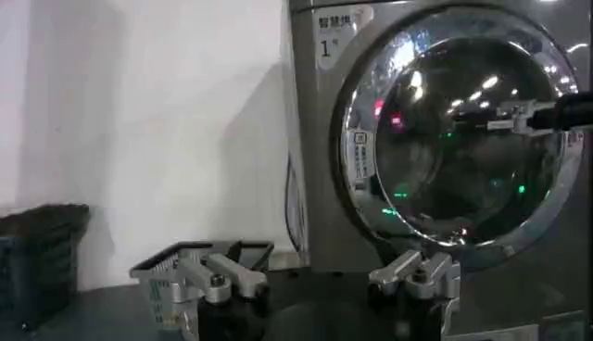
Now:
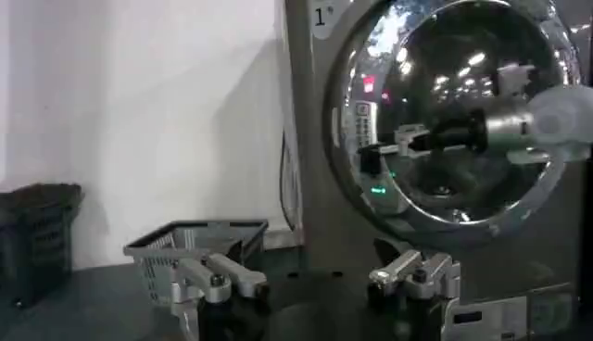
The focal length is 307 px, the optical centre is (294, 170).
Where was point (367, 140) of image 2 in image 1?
[365, 166]
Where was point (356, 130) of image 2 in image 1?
[355, 156]
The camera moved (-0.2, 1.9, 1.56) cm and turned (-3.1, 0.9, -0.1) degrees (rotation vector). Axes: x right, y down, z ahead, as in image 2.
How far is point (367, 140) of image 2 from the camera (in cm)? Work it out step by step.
Same point in image 1: (365, 166)
Lens distortion: small
Without the rotation = (365, 166) rotated by (3.1, -0.9, 0.1) degrees = (360, 150)
Shift in y = 150 − 140 = 10 px
Pixels from centre = 150 − 170 = -20 px
Depth = (focal length × move down − pixels from centre × move ahead) ÷ shift = (307 × 1.9 − (-20) × 1.56) ÷ 10 = (583.3 − (-31.2)) ÷ 10 = 614.5 ÷ 10 = 61.5 cm
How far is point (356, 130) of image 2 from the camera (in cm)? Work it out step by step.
Same point in image 1: (355, 156)
Lens distortion: small
Without the rotation = (355, 156) rotated by (3.1, -0.9, 0.1) degrees = (350, 139)
Shift in y = 139 − 130 = 9 px, too small to triangulate
Depth by eye ≈ 61.7 cm
